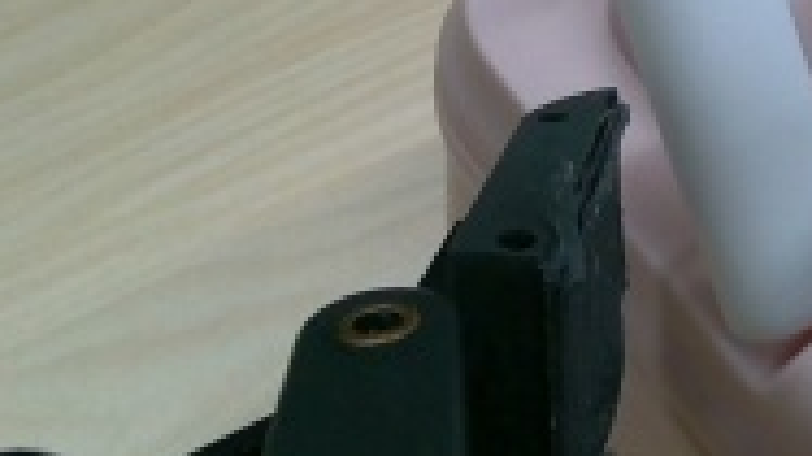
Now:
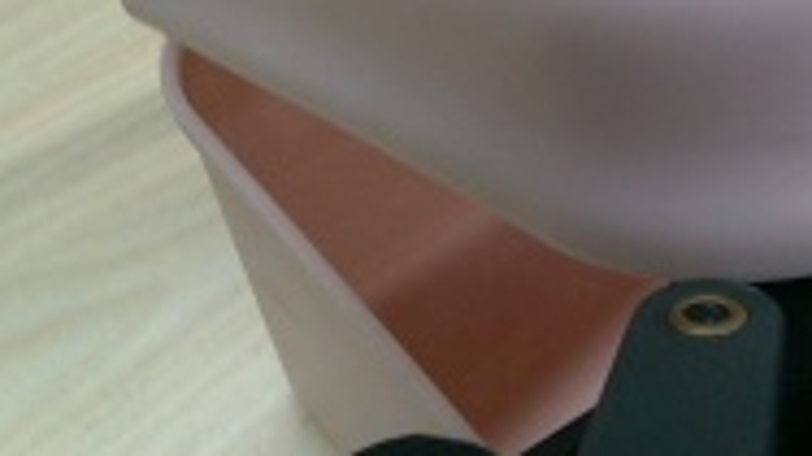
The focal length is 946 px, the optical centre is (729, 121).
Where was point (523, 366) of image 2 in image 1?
hidden
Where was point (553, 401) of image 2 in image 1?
out of view
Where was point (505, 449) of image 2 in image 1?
out of view
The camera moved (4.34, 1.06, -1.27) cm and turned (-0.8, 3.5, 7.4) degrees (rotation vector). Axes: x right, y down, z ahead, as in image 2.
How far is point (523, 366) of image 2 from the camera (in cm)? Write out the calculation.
Match in image 1: hidden, so can't triangulate
Depth ≈ 27.0 cm
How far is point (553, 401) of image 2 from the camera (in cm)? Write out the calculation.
Match in image 1: out of view, so can't triangulate
Depth ≈ 26.5 cm
